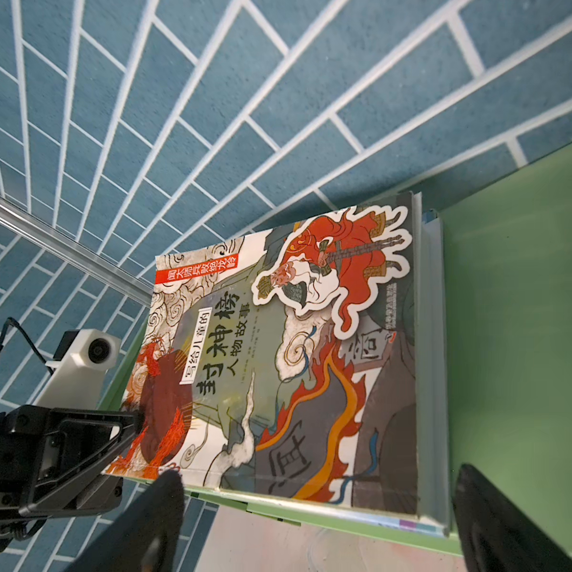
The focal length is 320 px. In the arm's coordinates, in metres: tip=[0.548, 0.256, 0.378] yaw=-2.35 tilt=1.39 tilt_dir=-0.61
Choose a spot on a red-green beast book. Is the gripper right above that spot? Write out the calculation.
Red-green beast book: at (292, 372)
Spot straight below the gripper: (413, 529)
Error right in the picture ~ -0.049 m
Error up in the picture ~ 0.081 m
Picture right, in the arm's axes = (cos(yaw), sin(yaw)) = (cos(-2.35), sin(-2.35)) = (-0.703, -0.711)
Picture up, in the arm's axes = (-sin(yaw), cos(yaw)) = (0.711, -0.703)
Move = error right * picture right + error up * picture up = -0.049 * (-0.703, -0.711) + 0.081 * (0.711, -0.703) = (0.092, -0.022) m
Goal = tip + move = (0.548, 0.256) + (0.092, -0.022) = (0.640, 0.234) m
Distance to move = sqrt(0.092**2 + (-0.022)**2) = 0.095 m
Lined up (within 0.02 m)? 0.095 >= 0.02, so no
